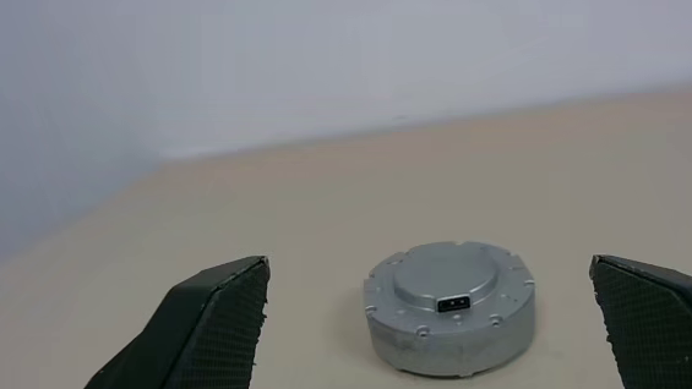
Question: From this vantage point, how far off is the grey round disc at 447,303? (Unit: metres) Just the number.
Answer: 0.22

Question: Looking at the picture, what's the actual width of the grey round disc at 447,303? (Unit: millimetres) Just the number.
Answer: 81

